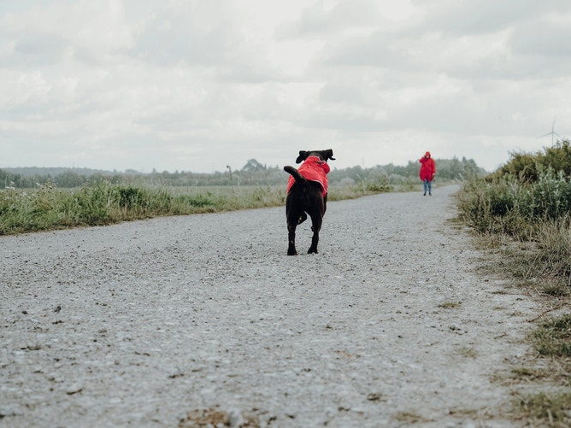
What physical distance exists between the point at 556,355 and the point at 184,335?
242 cm

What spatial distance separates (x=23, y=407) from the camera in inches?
104

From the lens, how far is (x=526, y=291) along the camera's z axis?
514 centimetres

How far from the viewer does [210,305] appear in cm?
462

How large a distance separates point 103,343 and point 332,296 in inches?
84.7

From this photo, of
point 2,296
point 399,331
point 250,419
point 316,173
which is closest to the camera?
point 250,419

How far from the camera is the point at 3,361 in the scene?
322 centimetres

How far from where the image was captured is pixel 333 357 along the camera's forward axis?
3.35 meters

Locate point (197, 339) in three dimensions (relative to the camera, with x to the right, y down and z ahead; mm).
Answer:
(-598, 857, 3674)

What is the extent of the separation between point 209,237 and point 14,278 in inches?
153

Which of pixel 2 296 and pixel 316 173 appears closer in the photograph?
pixel 2 296

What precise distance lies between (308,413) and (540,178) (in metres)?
8.59

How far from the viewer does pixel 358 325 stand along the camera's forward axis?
404 centimetres

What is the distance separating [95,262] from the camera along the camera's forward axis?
21.8 feet

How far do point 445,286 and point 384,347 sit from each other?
2.07 metres

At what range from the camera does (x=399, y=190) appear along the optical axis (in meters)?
31.7

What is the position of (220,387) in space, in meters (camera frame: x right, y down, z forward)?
(-0.35, 0.93, 2.90)

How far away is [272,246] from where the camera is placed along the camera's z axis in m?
8.08

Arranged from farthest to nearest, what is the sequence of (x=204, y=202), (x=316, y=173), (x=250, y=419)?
(x=204, y=202), (x=316, y=173), (x=250, y=419)

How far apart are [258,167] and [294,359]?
1271 inches

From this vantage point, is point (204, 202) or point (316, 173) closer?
point (316, 173)

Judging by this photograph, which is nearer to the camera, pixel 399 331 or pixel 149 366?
pixel 149 366

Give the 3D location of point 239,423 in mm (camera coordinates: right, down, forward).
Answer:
(-212, 969, 2494)
